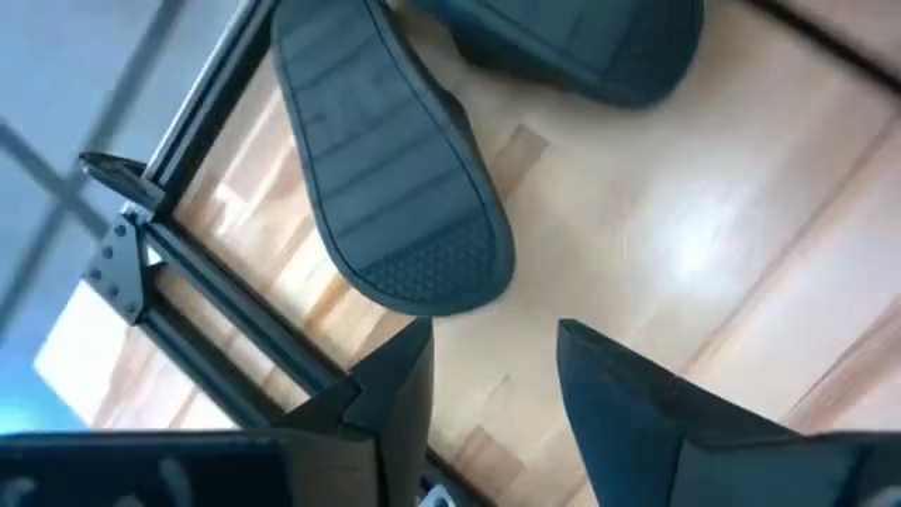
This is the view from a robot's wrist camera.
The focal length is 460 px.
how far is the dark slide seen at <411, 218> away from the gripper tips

about 12.6 cm

